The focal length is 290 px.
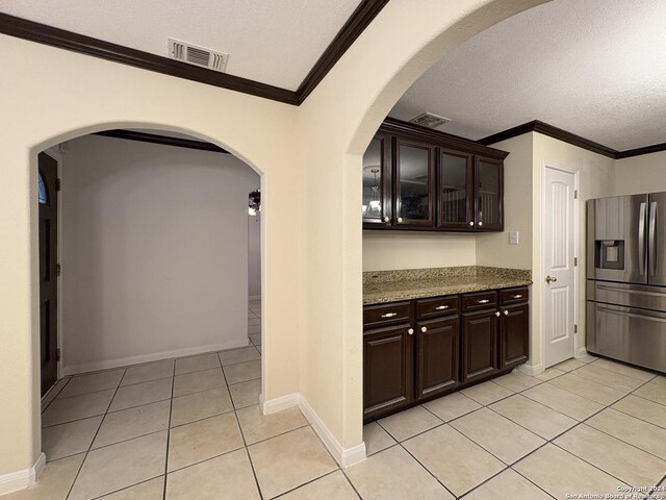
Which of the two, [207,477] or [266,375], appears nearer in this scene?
[207,477]

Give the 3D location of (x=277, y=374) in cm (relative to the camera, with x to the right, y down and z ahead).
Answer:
(-45, 101, 237)

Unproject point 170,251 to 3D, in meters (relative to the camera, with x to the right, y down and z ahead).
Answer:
(-1.88, 0.02, 3.38)

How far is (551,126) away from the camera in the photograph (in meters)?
2.99

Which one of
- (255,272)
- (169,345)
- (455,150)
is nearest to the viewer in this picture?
(455,150)

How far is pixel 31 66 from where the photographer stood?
166cm

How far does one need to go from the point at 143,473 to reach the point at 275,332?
1109 mm

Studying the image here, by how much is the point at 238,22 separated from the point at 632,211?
409 centimetres

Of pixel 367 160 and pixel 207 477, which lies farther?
pixel 367 160

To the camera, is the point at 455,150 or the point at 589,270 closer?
the point at 455,150

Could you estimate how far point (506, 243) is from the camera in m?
3.21

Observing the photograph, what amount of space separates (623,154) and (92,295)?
653 centimetres

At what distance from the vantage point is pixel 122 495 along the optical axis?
1.54 meters

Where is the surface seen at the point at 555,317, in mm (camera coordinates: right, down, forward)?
(2413, 729, 3174)

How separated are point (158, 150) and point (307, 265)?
7.79ft

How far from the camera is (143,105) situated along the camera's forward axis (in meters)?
1.92

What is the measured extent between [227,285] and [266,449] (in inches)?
85.2

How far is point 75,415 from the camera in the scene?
7.41ft

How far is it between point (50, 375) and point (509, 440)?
3.83 m

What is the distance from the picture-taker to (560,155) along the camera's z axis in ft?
10.4

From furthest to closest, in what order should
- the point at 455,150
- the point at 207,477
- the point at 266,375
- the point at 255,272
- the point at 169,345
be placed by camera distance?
the point at 255,272 → the point at 169,345 → the point at 455,150 → the point at 266,375 → the point at 207,477

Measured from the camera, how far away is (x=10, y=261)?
162cm

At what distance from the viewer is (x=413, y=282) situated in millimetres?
2965
